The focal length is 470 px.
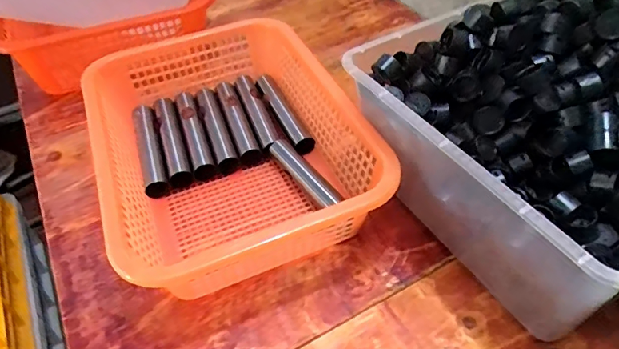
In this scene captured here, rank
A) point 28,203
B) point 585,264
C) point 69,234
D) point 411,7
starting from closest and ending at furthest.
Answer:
1. point 585,264
2. point 69,234
3. point 411,7
4. point 28,203

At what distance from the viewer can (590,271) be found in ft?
0.88

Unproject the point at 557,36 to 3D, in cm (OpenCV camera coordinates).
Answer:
(22.1, -12.3, 41.6)

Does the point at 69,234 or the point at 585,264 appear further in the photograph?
the point at 69,234

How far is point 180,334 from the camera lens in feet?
1.34

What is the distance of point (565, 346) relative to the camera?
37.9cm

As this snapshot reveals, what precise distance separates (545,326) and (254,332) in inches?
9.18

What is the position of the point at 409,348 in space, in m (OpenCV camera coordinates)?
(0.083, 0.145, 0.390)

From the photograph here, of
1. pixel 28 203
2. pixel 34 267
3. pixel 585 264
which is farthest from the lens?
pixel 28 203

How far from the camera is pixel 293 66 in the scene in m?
0.56

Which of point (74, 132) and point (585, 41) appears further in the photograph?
point (74, 132)

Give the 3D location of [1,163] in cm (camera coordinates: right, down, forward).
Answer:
(-91.0, -3.2, 138.1)

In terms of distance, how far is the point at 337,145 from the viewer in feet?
1.64

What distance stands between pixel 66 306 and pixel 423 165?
0.35 m

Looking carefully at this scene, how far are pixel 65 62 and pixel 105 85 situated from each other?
0.14m

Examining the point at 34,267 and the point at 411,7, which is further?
the point at 34,267

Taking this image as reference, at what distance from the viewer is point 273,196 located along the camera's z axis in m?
0.51

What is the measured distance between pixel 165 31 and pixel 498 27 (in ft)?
1.34

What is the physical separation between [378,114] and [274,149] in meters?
0.14

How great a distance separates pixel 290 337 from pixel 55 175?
1.164 ft

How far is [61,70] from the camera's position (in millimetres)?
635

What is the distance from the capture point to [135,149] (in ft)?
1.69

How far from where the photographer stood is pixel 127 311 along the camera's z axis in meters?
0.43
